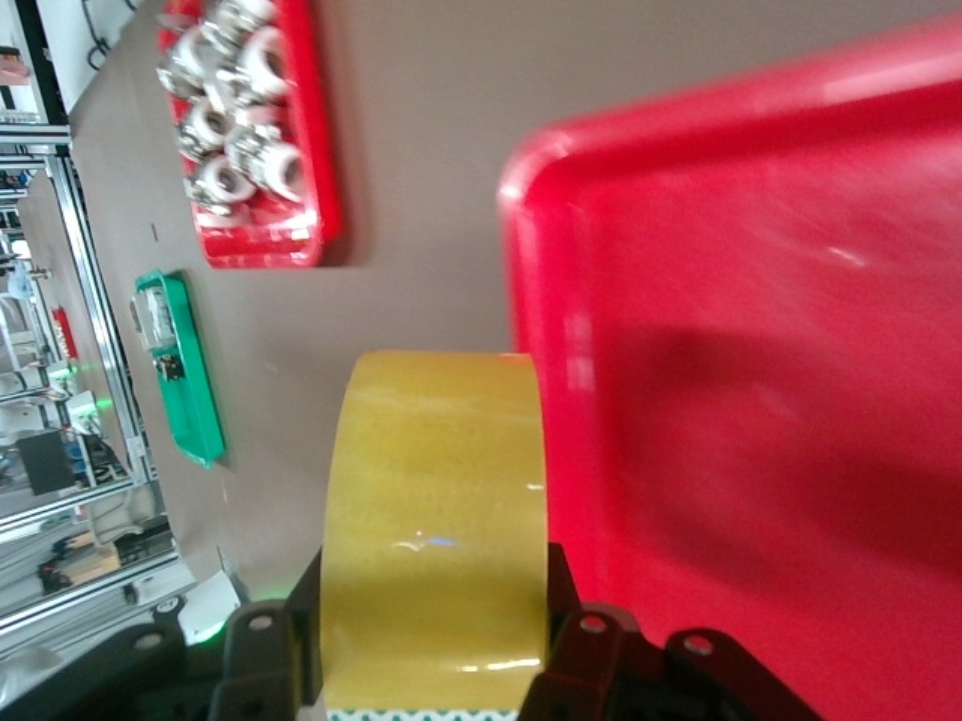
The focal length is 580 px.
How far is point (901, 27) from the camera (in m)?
0.172
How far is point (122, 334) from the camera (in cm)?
151.5
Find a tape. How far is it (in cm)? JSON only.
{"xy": [436, 526], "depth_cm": 11.8}
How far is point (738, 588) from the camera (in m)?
0.257
